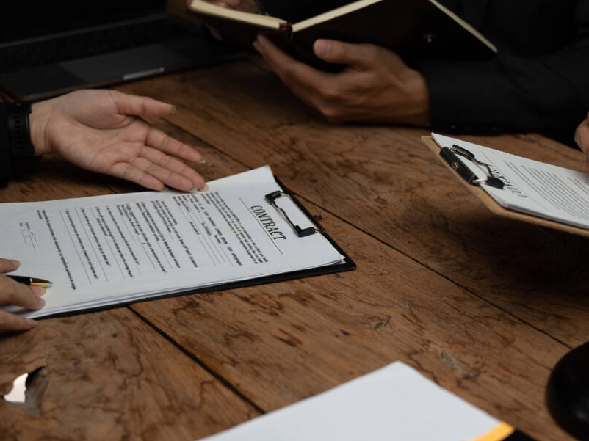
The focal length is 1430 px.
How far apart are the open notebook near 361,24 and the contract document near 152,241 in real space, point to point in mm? 317mm
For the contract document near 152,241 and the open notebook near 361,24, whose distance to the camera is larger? the open notebook
